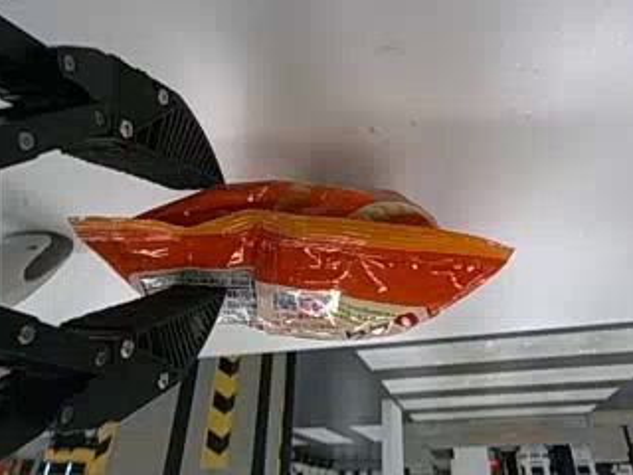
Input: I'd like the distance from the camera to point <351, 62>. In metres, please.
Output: 0.21
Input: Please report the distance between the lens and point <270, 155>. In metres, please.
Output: 0.28
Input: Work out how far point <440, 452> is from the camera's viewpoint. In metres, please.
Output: 8.14
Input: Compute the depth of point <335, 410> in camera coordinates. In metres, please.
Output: 5.16
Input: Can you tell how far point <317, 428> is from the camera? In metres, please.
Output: 6.49
